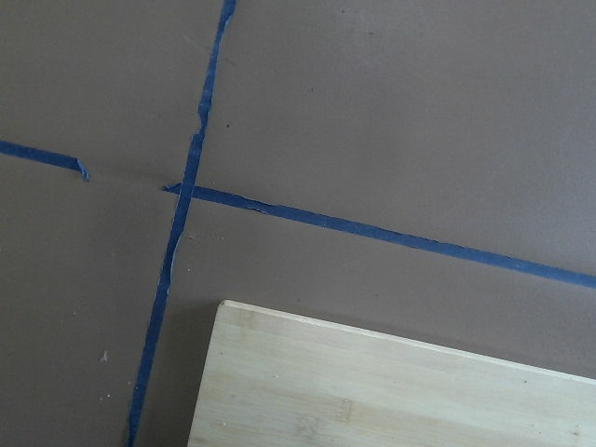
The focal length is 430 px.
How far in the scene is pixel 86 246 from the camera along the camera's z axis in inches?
13.73

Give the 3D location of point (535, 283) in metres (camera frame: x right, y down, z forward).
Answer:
(0.197, 0.051, 0.359)

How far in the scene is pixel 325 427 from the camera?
34.3cm

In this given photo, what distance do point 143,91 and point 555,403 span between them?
41.9 centimetres

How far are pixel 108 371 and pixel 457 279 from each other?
0.973 ft

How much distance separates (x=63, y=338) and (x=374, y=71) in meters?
0.334

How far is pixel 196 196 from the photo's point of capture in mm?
350

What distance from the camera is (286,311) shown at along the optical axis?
0.354 meters

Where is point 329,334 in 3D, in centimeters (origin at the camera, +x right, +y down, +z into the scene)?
(2.4, 9.0, 34.4)

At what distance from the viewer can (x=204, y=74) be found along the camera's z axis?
34.8 cm

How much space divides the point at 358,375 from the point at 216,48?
28.7cm

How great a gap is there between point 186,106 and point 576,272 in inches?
13.83

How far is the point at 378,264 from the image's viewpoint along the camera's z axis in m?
0.356

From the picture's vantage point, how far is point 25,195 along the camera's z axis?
13.64 inches

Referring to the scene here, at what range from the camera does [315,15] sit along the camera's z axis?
35.0cm

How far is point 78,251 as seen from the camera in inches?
13.73

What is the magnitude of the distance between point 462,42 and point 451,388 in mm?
283

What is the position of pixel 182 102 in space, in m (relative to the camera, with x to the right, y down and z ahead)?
(-0.094, -0.096, 0.348)
